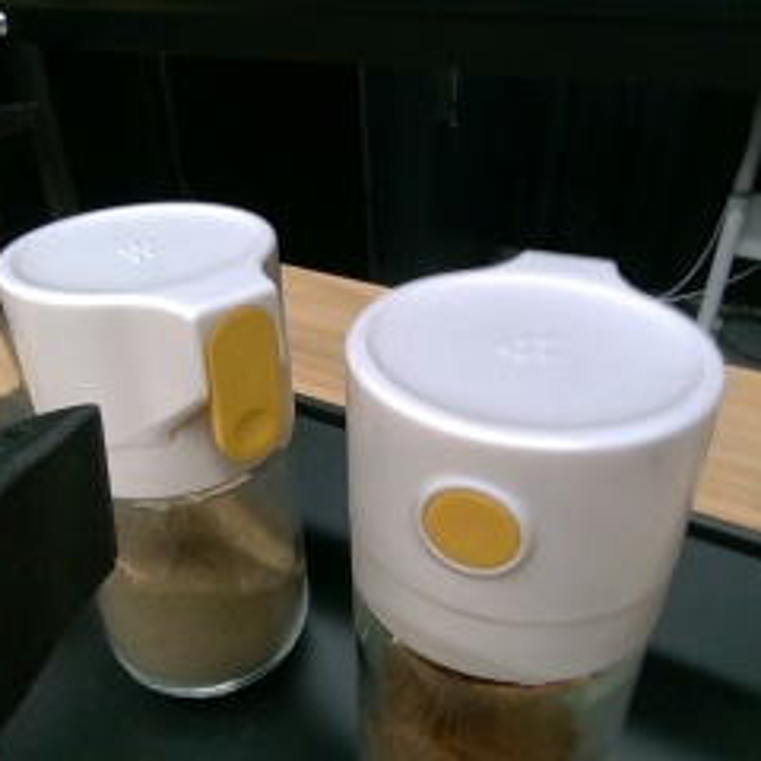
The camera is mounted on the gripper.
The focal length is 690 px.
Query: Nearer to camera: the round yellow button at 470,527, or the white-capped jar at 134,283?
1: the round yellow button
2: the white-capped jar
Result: 1
